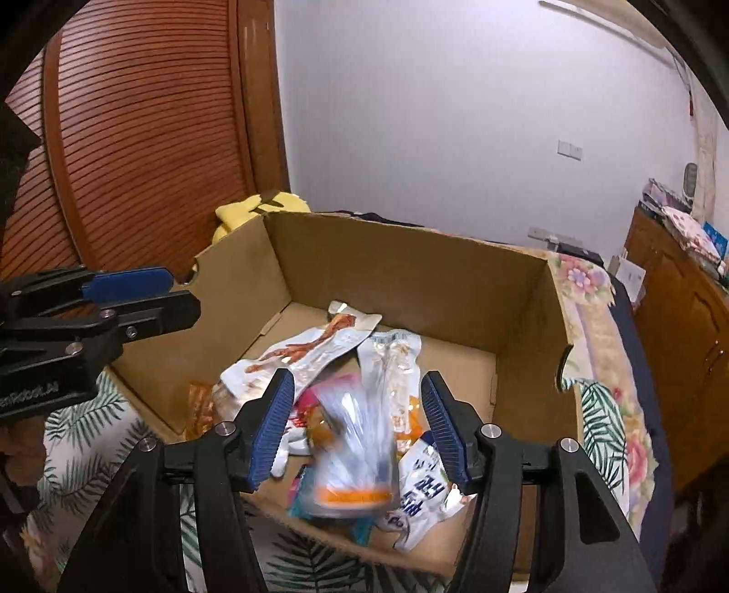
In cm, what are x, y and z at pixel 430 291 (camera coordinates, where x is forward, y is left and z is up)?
(27.5, -7.4, 1.1)

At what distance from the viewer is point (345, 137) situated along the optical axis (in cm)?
169.6

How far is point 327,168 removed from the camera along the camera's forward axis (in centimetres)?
189.2

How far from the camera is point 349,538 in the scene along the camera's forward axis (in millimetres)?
149

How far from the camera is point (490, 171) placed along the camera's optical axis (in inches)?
58.17

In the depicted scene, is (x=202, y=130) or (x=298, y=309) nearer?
(x=298, y=309)

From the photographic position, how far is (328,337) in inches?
11.20

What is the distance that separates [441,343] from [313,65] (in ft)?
6.605

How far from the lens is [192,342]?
0.237 m

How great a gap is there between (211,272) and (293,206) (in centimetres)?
81.7

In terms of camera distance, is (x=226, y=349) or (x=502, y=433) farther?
(x=226, y=349)

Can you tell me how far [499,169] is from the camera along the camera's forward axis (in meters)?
1.445

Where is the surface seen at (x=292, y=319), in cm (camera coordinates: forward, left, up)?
(34.5, 8.0, -2.0)

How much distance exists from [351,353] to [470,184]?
1.696m

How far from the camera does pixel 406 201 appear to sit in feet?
6.043

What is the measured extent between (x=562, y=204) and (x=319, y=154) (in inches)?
67.97

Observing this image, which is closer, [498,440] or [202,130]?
[498,440]

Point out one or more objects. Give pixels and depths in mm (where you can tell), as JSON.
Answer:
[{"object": "clear packet", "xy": [392, 365]}, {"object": "silver pouch", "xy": [353, 449]}, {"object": "cardboard box", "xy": [410, 269], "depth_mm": 271}, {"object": "chicken-foot packet", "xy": [301, 354], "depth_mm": 258}]
